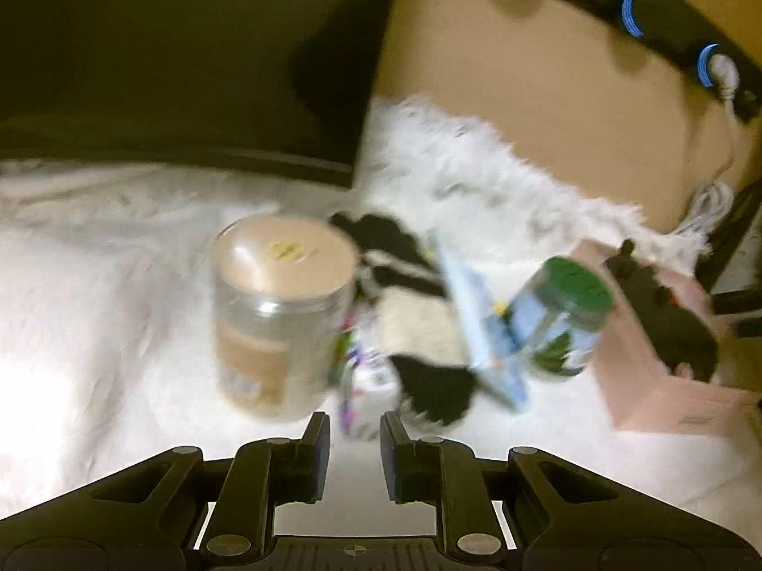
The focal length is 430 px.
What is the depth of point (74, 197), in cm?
31.3
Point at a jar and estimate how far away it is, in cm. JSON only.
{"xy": [278, 314], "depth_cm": 19.2}
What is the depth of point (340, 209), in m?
0.377
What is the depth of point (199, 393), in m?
0.250
